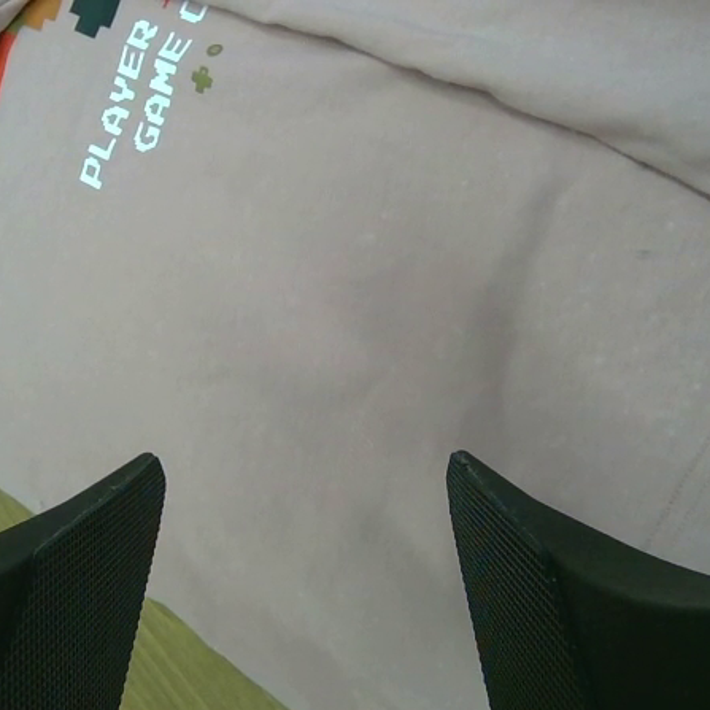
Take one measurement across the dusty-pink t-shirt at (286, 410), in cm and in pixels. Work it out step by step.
Real span ≈ 25.4 cm
Endpoints: (195, 630), (426, 79)
Apparent span = √((426 − 195)² + (630 − 79)²) = 597 px
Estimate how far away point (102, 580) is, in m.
0.111
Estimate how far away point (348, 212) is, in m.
0.251
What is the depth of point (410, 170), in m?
0.241
